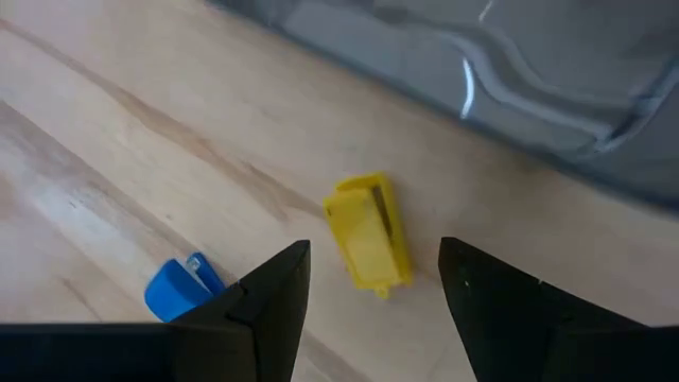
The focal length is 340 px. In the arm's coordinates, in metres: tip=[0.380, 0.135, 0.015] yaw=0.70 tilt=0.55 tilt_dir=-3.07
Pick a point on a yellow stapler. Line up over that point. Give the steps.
Yellow stapler: at (369, 230)
Where the gripper would land: (374, 251)
Gap right in the picture ≈ 0.000 m
Gap up in the picture ≈ 0.006 m
Picture right, in the arm's axes = (cos(yaw), sin(yaw)) = (cos(0.70), sin(0.70)) = (0.765, 0.644)
Picture up, in the arm's axes = (-sin(yaw), cos(yaw)) = (-0.644, 0.765)
Move = gap right * picture right + gap up * picture up = 0.000 * (0.765, 0.644) + 0.006 * (-0.644, 0.765) = (-0.004, 0.005) m
Goal = tip + move = (0.380, 0.135) + (-0.004, 0.005) = (0.376, 0.140) m
Distance to move = sqrt((-0.004)^2 + 0.005^2) = 0.006 m
Lined up to begin with (within 0.02 m)? 0.006 < 0.02, so yes
